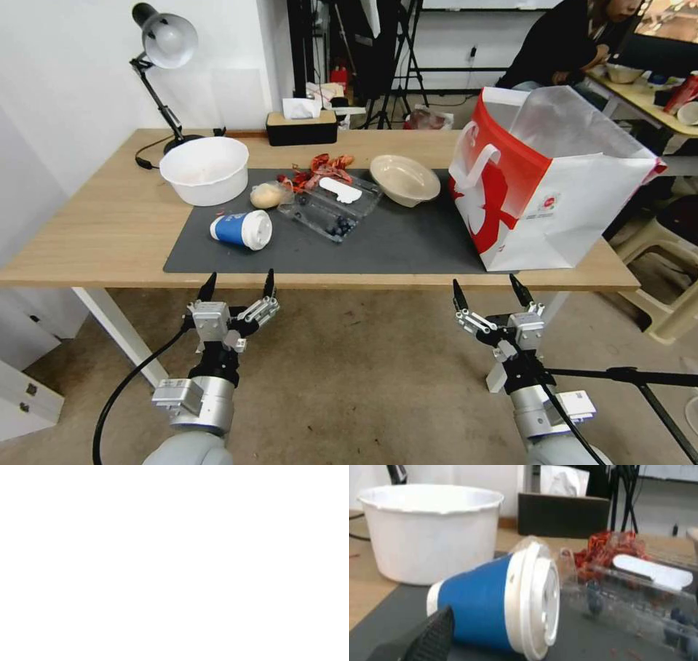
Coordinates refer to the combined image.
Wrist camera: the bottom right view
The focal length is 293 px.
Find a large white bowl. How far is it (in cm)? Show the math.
Location: (431, 528)
Edges: (369, 534), (496, 534)
Span in pixels = 496 - 369 = 127 px
Physical span ≈ 18.2 cm
Depth = focal length × physical span / span in pixels = 293 × 18.2 / 127 = 42.0 cm
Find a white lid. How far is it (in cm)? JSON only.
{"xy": [535, 606], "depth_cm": 25.2}
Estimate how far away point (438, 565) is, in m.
0.421
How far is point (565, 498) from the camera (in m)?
0.701
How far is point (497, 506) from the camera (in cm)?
45.8
